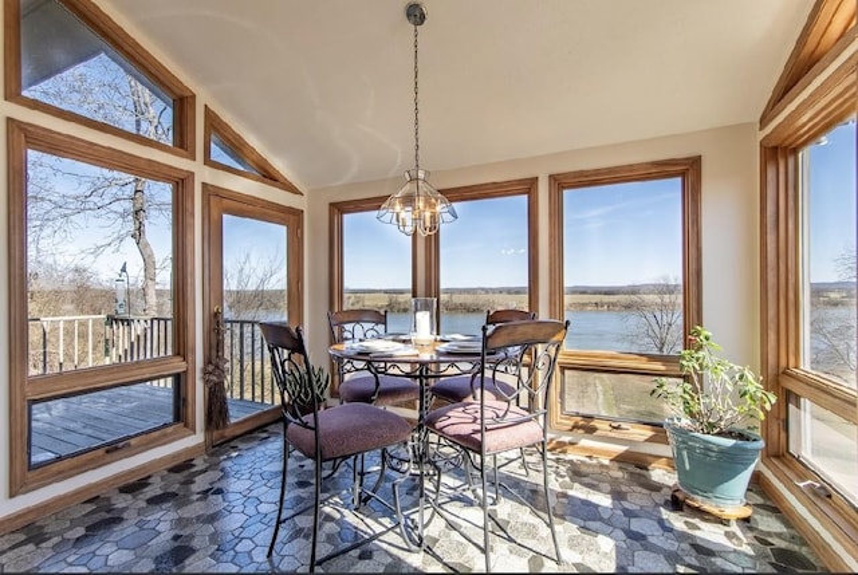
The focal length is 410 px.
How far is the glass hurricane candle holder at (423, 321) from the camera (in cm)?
253.4
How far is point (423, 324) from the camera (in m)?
2.510
